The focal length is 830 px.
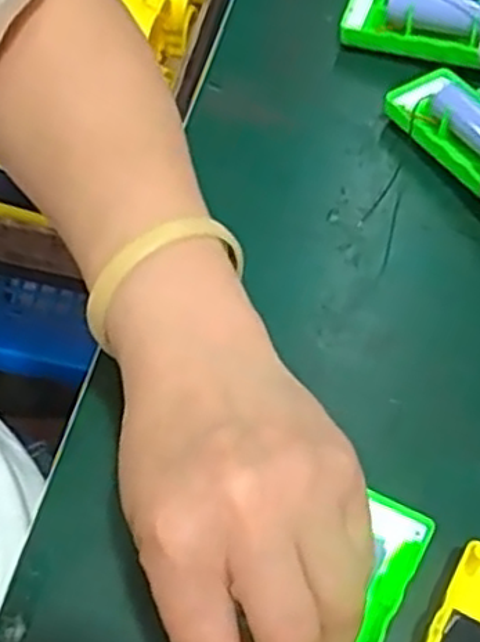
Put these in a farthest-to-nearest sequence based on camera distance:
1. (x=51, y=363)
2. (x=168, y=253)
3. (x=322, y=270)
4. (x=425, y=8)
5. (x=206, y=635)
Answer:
(x=51, y=363)
(x=425, y=8)
(x=322, y=270)
(x=168, y=253)
(x=206, y=635)

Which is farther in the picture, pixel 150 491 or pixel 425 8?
pixel 425 8

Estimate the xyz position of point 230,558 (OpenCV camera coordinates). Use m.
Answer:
(-0.003, 0.065, 0.223)

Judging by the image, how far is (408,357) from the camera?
38.1cm

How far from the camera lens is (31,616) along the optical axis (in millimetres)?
313

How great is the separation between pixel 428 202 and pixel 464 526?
0.179 meters

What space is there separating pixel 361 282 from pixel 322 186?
6.2cm

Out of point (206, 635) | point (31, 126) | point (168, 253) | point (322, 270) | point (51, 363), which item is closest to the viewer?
point (206, 635)

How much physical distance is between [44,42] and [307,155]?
16.0cm

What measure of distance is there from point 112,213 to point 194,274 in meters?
0.035

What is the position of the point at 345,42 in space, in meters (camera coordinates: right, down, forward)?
(0.060, -0.153, 0.487)

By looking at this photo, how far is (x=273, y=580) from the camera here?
22.1 centimetres

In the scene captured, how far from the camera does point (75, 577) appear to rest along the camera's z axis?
31.7 centimetres

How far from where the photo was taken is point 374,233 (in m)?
0.420

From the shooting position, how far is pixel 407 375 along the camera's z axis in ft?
1.232

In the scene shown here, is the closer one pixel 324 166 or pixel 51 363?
pixel 324 166

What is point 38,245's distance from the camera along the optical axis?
59.8 centimetres

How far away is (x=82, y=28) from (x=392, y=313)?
17.5cm

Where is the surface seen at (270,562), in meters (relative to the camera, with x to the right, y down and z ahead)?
(0.008, 0.066, 0.222)

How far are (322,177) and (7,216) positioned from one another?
248 millimetres

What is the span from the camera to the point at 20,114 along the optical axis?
1.071 feet

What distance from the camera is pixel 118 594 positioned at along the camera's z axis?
313 millimetres

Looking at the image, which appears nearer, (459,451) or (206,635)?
(206,635)
